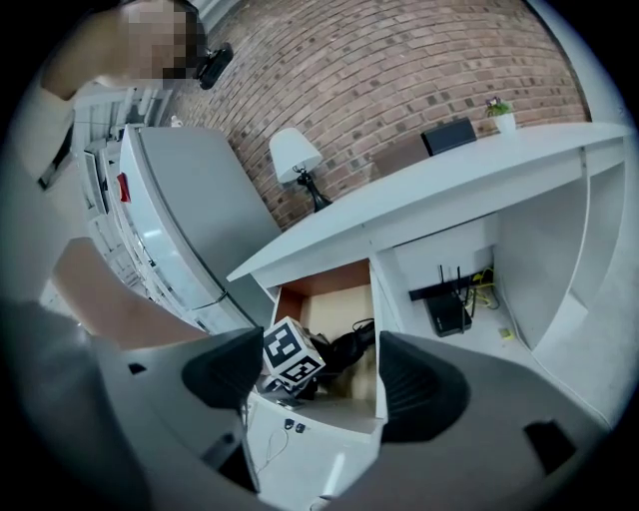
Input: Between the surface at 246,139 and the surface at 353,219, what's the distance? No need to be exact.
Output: Roughly 38 inches.
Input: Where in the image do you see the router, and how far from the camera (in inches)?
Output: 445,312, 23 inches
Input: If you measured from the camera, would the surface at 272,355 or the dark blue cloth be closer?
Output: Not in this picture.
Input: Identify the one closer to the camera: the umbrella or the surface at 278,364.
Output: Umbrella not visible.
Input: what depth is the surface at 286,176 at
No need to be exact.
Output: Roughly 23 inches.
